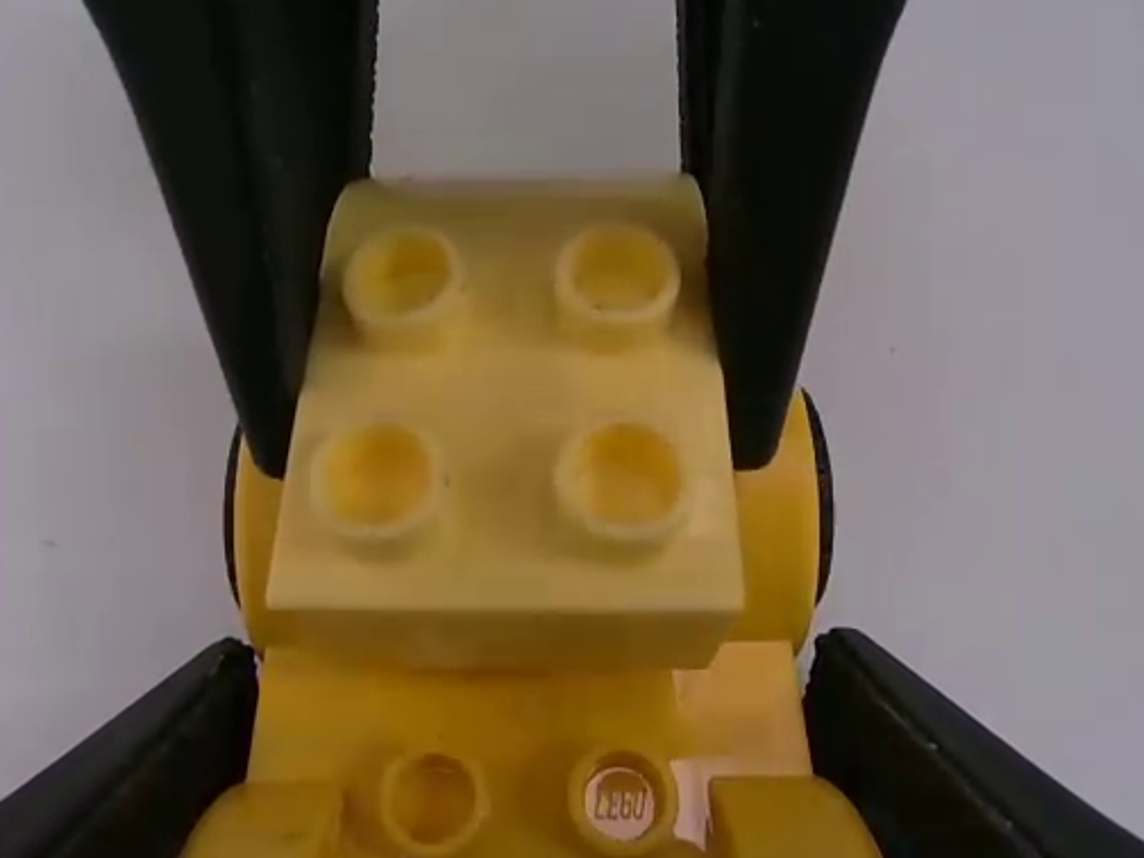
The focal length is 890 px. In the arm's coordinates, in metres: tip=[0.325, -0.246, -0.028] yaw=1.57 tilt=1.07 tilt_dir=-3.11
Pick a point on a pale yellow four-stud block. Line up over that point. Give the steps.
Pale yellow four-stud block: at (505, 518)
Where the gripper would land: (539, 686)
Offset right in the image ≈ 0.001 m
Offset up in the image ≈ 0.002 m
Image right, in the arm's axes = (cos(yaw), sin(yaw)) = (cos(1.57), sin(1.57)) = (0.001, 1.000)
Image up, in the arm's axes = (-sin(yaw), cos(yaw)) = (-1.000, 0.001)
Move = offset right × image right + offset up × image up = 0.001 × (0.001, 1.000) + 0.002 × (-1.000, 0.001) = (-0.002, 0.001) m
New position = tip + move = (0.325, -0.246) + (-0.002, 0.001) = (0.323, -0.245) m
Distance to move = √((-0.002)² + 0.001²) = 0.002 m
Lined up before moving (within 0.02 m)? 0.002 < 0.02, so yes
